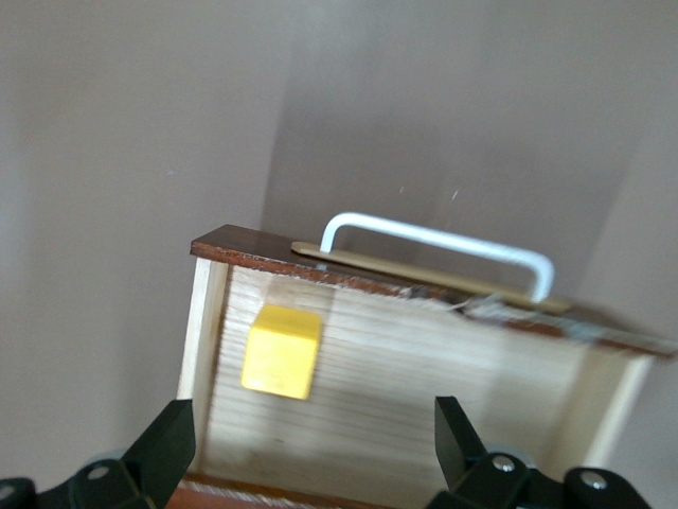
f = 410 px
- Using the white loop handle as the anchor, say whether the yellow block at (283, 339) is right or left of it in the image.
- Left.
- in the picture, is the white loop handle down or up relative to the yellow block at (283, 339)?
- Up.
